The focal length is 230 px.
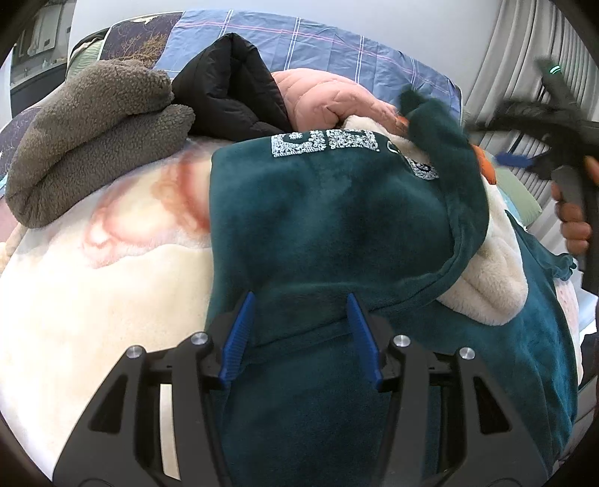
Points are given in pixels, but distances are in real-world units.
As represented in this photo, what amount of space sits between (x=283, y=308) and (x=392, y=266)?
76 mm

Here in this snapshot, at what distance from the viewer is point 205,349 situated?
7.0 centimetres

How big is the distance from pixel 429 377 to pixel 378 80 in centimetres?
116.2

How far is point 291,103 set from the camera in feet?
0.935

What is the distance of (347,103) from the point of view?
0.254 m

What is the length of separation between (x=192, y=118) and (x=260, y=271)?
0.234 metres

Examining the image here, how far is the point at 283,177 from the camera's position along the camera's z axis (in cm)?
16.8

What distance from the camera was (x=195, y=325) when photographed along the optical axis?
0.413 ft

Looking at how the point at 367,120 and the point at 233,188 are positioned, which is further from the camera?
the point at 367,120

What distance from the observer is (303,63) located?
0.770 m

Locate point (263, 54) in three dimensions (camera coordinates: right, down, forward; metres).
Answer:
(-0.145, -0.783, 0.727)

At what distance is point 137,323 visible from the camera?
114 millimetres

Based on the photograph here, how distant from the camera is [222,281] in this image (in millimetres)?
128

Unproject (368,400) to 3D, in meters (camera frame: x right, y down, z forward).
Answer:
(0.039, 0.090, 0.103)

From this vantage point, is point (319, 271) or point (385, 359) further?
point (319, 271)

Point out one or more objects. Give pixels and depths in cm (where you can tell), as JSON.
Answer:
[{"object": "dark green fleece garment", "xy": [329, 224], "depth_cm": 15.0}, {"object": "blue checked pillow", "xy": [337, 48], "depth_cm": 76.8}, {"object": "cream blanket", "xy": [93, 299]}, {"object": "black jacket", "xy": [232, 86], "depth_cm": 25.4}, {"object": "pink quilted jacket", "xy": [329, 101], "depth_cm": 25.1}, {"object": "brown fleece", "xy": [93, 138]}]

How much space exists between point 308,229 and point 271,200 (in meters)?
0.033

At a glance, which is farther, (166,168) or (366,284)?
(166,168)
